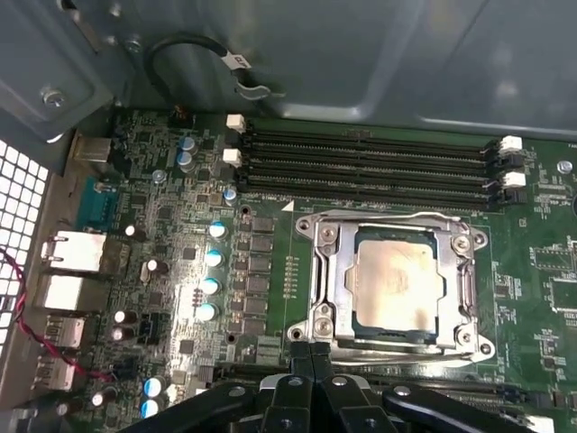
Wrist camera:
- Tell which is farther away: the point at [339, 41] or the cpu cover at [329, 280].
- The cpu cover at [329, 280]
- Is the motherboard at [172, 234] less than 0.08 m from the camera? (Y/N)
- N
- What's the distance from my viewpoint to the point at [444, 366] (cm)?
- Around 17.3 cm
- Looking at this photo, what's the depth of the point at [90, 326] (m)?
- Around 0.168 m
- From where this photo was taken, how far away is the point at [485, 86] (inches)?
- Around 6.7 in
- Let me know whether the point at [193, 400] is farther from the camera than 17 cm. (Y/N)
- N
